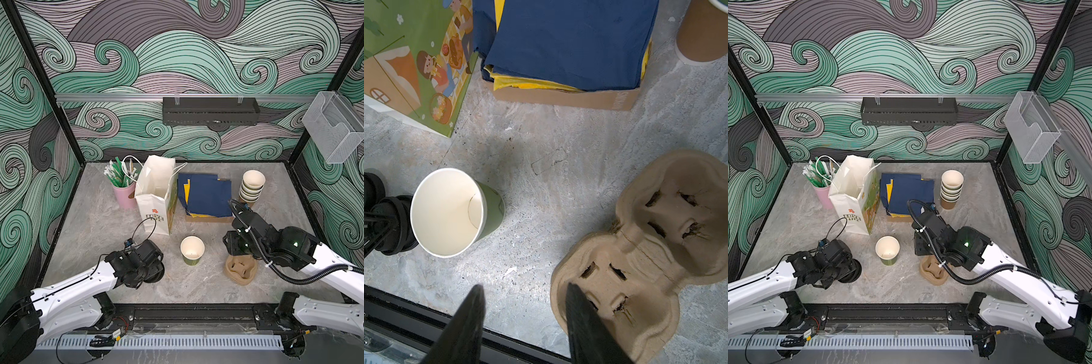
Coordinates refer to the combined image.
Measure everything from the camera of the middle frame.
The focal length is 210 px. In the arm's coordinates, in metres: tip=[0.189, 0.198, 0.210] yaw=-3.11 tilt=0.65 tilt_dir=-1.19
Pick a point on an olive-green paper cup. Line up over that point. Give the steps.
Olive-green paper cup: at (448, 211)
Where the gripper would land: (558, 237)
Offset right in the image ≈ -0.142 m
Offset up in the image ≈ 0.036 m
Image right, in the arm's axes = (cos(yaw), sin(yaw)) = (cos(-3.11), sin(-3.11)) = (-1.000, -0.032)
Image up, in the arm's axes = (-sin(yaw), cos(yaw)) = (0.032, -1.000)
Move = offset right · image right + offset up · image up = -0.142 · (-1.000, -0.032) + 0.036 · (0.032, -1.000) = (0.143, -0.031) m
Goal = tip + move = (0.189, 0.198) + (0.143, -0.031) = (0.332, 0.167) m
Distance to move = √(0.143² + (-0.031)²) = 0.146 m
Lined up already (within 0.02 m)? 0.146 ≥ 0.02, so no
